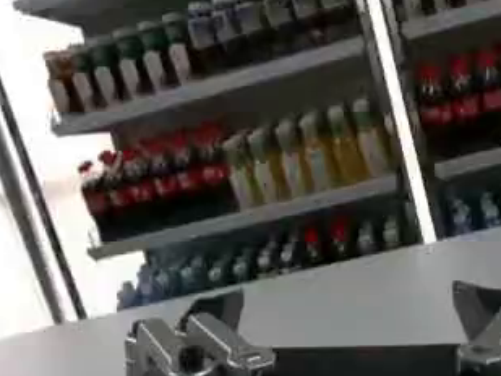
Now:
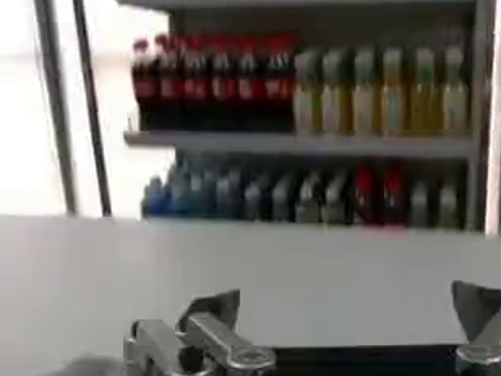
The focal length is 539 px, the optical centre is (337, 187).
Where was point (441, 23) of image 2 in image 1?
[339, 81]
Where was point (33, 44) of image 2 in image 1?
out of view
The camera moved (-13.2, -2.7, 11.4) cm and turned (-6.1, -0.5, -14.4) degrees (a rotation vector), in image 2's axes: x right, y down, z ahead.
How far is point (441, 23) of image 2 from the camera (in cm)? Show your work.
Same point in image 1: (339, 81)
Lens distortion: small
Without the rotation = (339, 81) rotated by (6.1, 0.5, 14.4) degrees = (378, 25)
Shift in x = 378 - 441 = -63 px
Pixels from centre = 378 - 337 = 41 px
Depth = (focal length * move right - pixels from centre * move ahead) / shift = (539 * (-13.2) - 41 * 11.4) / (-63) = (-7114.8 - 467.4) / (-63) = -7582.2 / (-63) = 120.4 cm
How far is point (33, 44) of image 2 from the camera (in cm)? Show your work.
Same point in image 1: out of view, so can't triangulate
Depth by eye ~ 207.6 cm
